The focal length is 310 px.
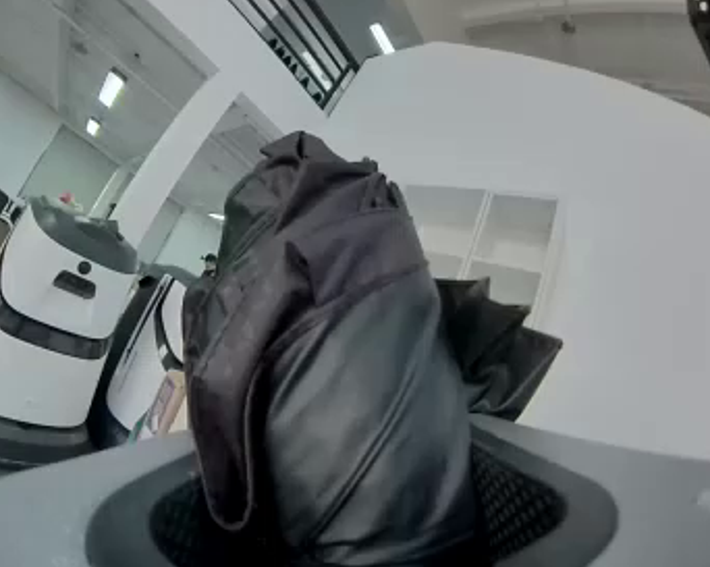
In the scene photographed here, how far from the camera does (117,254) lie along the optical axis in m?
1.09

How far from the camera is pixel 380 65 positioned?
8.696ft

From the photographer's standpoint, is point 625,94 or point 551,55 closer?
point 625,94

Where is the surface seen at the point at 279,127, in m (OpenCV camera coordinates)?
(-0.611, -1.246, 2.306)

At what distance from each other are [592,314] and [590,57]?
397.4 cm

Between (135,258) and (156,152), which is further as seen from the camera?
(156,152)

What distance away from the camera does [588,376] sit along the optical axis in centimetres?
88.7

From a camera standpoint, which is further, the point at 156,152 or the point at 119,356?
the point at 156,152

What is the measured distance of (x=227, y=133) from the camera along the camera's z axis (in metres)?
2.97

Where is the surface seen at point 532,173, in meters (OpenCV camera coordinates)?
(0.877, -0.536, 1.369)

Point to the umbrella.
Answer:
[329,428]

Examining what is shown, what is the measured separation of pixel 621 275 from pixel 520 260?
419 mm

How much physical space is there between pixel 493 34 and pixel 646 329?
17.068 ft

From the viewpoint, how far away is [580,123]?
52.17 inches

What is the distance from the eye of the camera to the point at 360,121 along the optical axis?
235.6cm

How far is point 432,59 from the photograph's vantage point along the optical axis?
7.389 feet

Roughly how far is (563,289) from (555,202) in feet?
1.10

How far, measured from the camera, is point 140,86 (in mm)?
2558
